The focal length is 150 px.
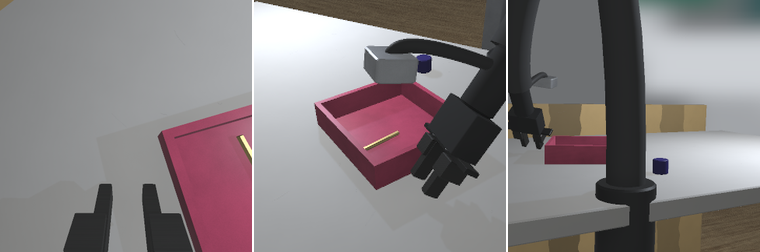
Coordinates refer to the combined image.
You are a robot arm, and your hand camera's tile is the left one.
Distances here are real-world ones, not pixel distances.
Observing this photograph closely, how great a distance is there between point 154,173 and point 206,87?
0.346 feet

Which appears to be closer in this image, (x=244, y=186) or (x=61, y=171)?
(x=244, y=186)

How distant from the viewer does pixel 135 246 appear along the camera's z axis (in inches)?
5.53

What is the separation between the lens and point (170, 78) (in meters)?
0.166

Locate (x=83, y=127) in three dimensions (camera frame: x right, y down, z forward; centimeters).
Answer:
(-4.8, 0.2, 16.8)

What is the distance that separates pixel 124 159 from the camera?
0.156 metres

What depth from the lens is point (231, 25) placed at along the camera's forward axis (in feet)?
0.555

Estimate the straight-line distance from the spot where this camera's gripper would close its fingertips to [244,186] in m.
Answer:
0.106

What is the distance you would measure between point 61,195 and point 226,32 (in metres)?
0.254

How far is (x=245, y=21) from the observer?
0.168m

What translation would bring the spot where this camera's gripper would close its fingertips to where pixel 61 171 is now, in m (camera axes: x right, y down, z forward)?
(-0.072, -0.007, 0.030)

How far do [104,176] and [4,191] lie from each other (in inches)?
4.57

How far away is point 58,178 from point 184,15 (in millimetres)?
237

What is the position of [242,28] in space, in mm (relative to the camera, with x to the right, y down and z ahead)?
(129, -108, 167)

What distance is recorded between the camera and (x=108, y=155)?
159 millimetres

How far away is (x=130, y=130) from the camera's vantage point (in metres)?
0.161

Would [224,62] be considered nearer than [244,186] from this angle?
No

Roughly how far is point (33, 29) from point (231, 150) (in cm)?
28.1

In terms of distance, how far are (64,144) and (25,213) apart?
0.271 feet

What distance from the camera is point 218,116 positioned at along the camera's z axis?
0.115 metres

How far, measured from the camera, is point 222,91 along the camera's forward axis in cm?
15.7

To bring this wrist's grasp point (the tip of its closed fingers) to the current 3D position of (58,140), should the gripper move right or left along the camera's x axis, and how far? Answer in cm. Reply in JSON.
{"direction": "left", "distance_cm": 7.8}

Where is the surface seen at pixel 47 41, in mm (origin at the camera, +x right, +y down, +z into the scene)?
(-104, -111, 196)
